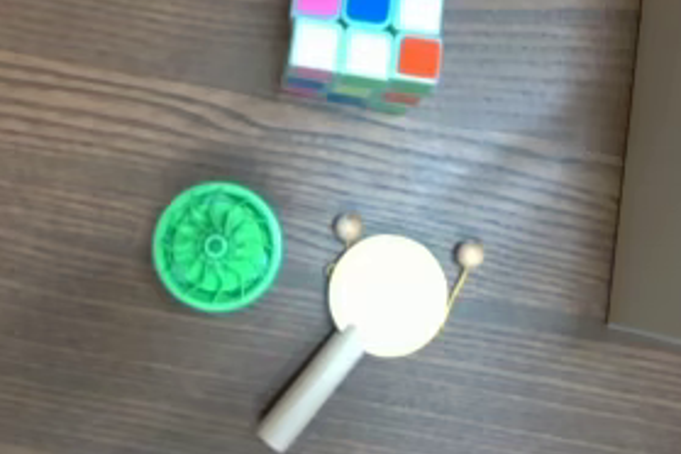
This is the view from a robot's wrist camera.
Reading the scene right to left like a line of text, which comes first, the wooden handle or the green round toy?
=> the wooden handle
Is it wrong to say the green round toy isn't to the right of the colourful cube @ <367, 6>?
=> no
Suppose the image is rotated 180 degrees. Which of the green round toy or the colourful cube @ <367, 6> would end up nearer the top edge?
=> the green round toy
